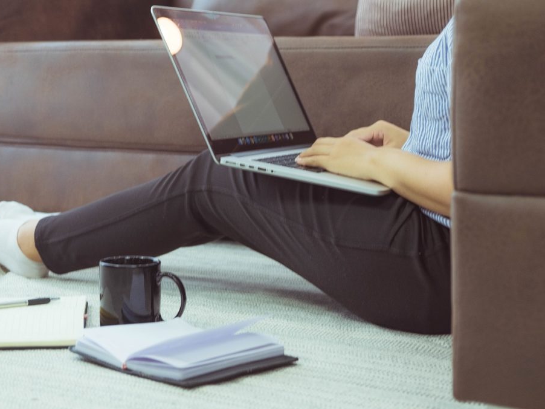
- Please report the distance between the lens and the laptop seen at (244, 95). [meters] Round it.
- about 1.9 metres
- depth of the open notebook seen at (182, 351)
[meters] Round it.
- about 1.5 metres
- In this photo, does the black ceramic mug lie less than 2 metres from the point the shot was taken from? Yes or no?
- yes
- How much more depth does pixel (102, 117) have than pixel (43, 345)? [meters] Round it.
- about 0.9 metres
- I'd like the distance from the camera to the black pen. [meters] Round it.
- about 1.8 metres
